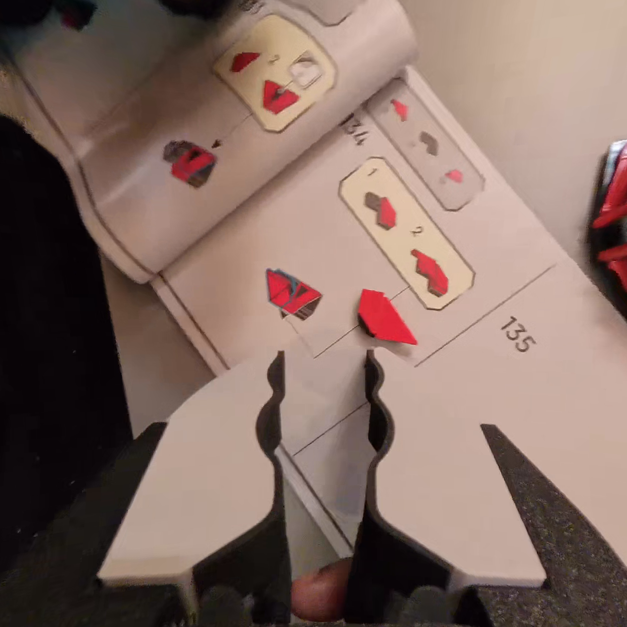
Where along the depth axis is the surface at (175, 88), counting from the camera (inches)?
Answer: The depth is 6.8 in.
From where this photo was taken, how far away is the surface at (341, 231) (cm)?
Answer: Around 15.8 cm.
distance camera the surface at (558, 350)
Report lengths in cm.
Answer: It's roughly 13.4 cm from the lens.
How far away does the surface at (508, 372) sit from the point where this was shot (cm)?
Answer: Looks like 13.6 cm.
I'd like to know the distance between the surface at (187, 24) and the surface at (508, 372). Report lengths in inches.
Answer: The distance is about 7.3 in.
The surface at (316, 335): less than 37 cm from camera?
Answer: Yes.
